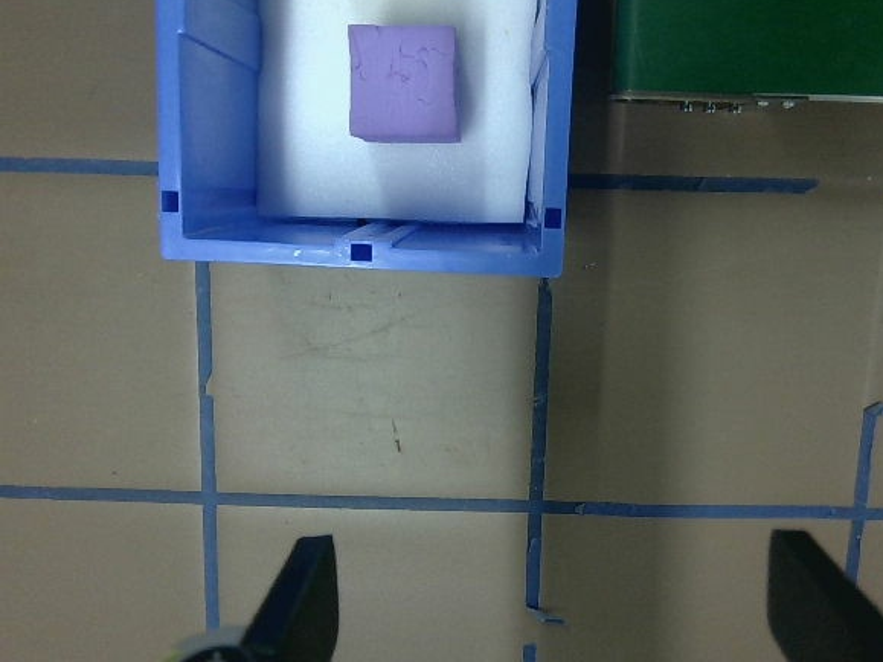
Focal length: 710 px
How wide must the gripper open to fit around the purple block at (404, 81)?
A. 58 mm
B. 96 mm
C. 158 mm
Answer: A
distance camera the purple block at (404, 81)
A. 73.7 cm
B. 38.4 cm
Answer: B
